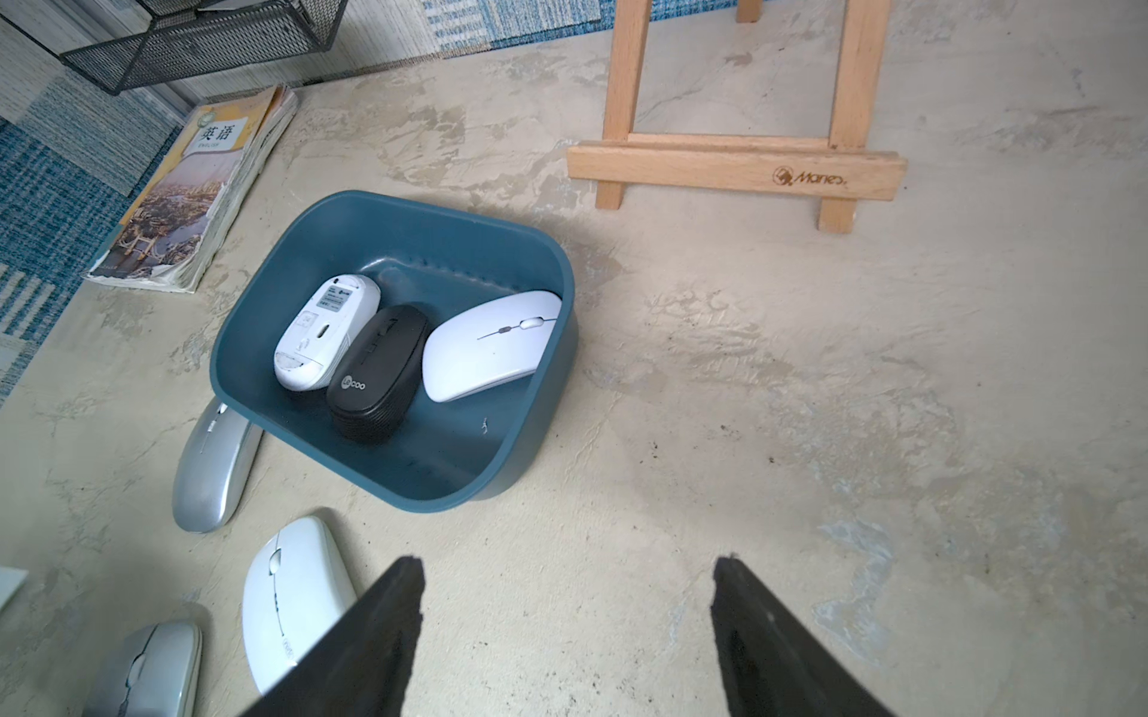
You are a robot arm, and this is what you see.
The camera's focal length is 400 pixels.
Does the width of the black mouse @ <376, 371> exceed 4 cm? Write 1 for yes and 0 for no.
1
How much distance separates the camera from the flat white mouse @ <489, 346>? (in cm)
The camera is 27.0 cm from the flat white mouse @ <489, 346>.
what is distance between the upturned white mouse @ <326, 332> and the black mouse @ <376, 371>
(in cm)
roughly 6.0 cm
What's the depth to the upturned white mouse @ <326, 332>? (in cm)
Roughly 30.5 cm from the viewpoint.
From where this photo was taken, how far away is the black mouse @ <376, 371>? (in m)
Roughly 0.283 m from the viewpoint.
